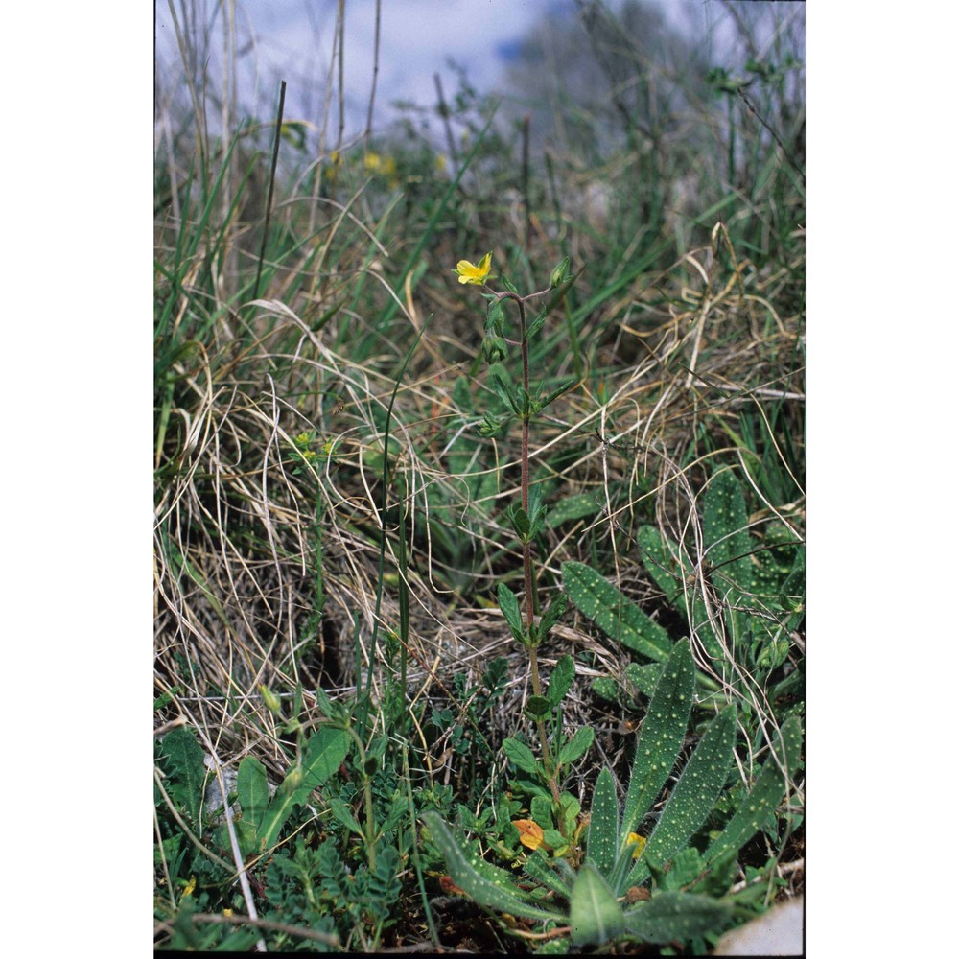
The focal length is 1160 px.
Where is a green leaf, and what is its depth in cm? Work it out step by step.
Position in the image: (660, 737)
Edges: (623, 847), (687, 643)
Span in pixels = √((687 − 623)² + (847 − 643)²) = 214 px
Physical span ≈ 10.5 cm
Depth = focal length × physical span / span in pixels = 1160 × 10.5 / 214 = 56.9 cm
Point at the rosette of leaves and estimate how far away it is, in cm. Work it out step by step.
Position in the image: (619, 847)
Edges: (515, 916), (797, 726)
Span in pixels = √((797 − 515)² + (916 − 726)²) = 340 px
Physical span ≈ 15.8 cm
Depth = focal length × physical span / span in pixels = 1160 × 15.8 / 340 = 53.9 cm
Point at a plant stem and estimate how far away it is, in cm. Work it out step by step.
Position in the image: (529, 557)
Edges: (510, 292), (556, 803)
Span in pixels = √((556 − 510)² + (803 − 292)²) = 513 px
Physical span ≈ 24.1 cm
Depth = focal length × physical span / span in pixels = 1160 × 24.1 / 513 = 54.5 cm
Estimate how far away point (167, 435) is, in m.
0.734
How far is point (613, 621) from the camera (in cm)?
64.2
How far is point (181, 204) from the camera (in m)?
0.846
